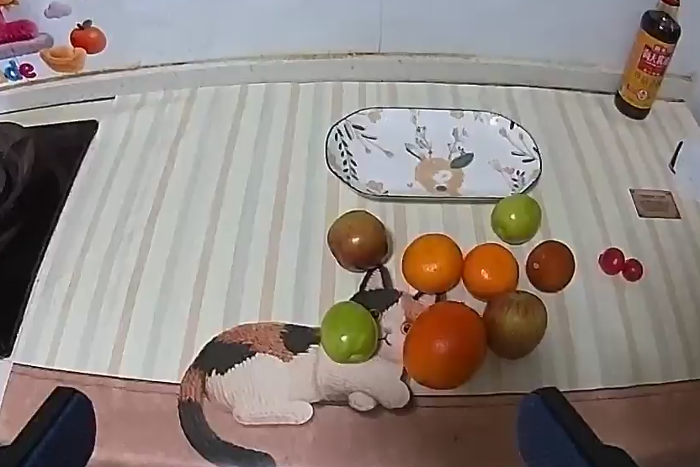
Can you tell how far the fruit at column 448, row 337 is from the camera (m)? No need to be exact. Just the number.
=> 0.45
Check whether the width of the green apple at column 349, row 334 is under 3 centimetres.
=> no
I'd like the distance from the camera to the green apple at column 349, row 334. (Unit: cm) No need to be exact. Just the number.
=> 48
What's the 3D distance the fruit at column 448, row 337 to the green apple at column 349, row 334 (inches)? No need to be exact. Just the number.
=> 4
